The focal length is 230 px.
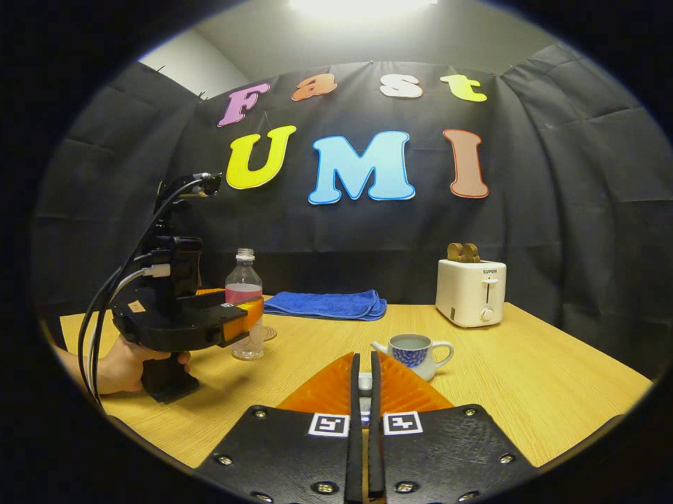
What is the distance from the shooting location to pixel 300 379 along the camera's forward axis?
0.882 ft

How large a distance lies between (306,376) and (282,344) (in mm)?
128

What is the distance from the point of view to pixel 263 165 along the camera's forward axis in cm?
76.9

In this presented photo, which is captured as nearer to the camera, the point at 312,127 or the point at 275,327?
the point at 275,327

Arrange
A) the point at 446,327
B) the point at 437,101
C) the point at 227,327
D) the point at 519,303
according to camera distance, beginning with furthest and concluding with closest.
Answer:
the point at 437,101, the point at 519,303, the point at 446,327, the point at 227,327

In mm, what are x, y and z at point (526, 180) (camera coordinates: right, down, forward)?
(670, -303, 556)

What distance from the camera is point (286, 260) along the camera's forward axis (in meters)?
0.756

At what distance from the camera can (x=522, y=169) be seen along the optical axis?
56.3cm

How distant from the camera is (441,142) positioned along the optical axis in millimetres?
659

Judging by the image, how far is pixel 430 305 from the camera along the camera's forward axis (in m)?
0.639

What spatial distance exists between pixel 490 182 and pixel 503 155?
171mm

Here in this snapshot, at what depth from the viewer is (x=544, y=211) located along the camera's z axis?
50.6 centimetres

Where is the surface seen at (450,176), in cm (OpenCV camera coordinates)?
(37.7, -29.4, 65.1)

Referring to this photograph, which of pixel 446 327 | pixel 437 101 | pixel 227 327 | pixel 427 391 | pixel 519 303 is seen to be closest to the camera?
pixel 427 391

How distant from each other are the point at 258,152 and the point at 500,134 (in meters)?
0.986

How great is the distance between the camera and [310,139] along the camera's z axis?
0.756m

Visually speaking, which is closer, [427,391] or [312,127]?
[427,391]

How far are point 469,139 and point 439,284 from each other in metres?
0.628

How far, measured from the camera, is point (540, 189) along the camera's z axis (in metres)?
0.514

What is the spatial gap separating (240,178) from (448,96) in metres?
0.956

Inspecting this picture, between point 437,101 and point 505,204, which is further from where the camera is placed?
point 437,101

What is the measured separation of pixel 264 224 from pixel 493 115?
3.516 ft

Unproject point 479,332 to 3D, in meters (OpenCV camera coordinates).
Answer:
(0.301, 0.197, 0.383)
